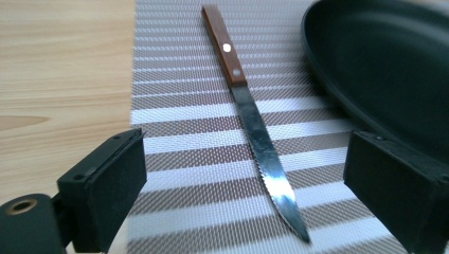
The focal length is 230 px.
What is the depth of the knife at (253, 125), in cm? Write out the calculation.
True size ~ 1.4 cm
Edge pixels: (244, 129), (263, 121)
Apparent size = sqrt((263 - 244)**2 + (129 - 121)**2) = 21 px
Distance from the camera = focal length * true size / apparent size = 230 * 1.4 / 21 = 15.3 cm
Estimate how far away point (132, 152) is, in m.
0.082
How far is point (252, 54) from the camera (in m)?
0.200
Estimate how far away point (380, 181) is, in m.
0.076
